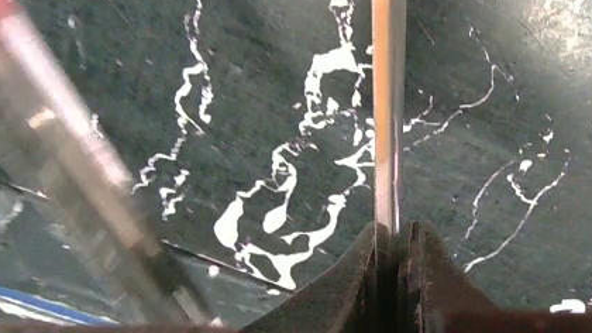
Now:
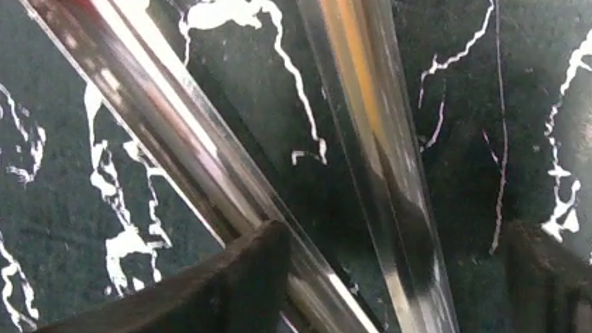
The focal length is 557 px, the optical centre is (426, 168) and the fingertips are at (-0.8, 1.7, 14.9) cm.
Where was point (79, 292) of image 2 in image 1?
[264, 103]
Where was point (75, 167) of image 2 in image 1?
out of view
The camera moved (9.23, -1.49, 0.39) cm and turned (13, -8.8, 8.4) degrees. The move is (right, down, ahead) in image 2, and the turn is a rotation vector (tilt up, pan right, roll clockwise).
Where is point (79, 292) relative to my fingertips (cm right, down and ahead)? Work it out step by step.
Match in image 1: (264, 103)
Lens distortion: small
Corrected for the turn = (264, 103) rotated by (-13, 8.8, -8.4) degrees = (355, 247)
Disparity in x = 355 - 79 = 276 px
Pixels from centre = 355 - 426 = -71 px
Depth = (focal length × move right - pixels from centre × move ahead) / disparity = (557 × 9.23 - (-71) × 0.39) / 276 = (5141.11 - (-27.69)) / 276 = 5168.8 / 276 = 18.7 cm
Right of the camera ≈ -11.8 cm
Down from the camera ≈ 4.2 cm
Offset = (right, down, depth) - fingertips = (-11.8, 4.2, 18.7) - (-0.8, 1.7, 14.9) = (-11.0, 2.5, 3.8) cm
Is that point where the fingertips would close? no
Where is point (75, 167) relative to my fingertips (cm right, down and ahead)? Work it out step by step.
Match in image 1: out of view, so can't triangulate
Estimated depth ≈ 16.4 cm
Right of the camera ≈ -10.5 cm
Down from the camera ≈ -0.1 cm
Offset = (right, down, depth) - fingertips = (-10.5, -0.1, 16.4) - (-0.8, 1.7, 14.9) = (-9.7, -1.8, 1.5) cm
Is that point where the fingertips would close? no
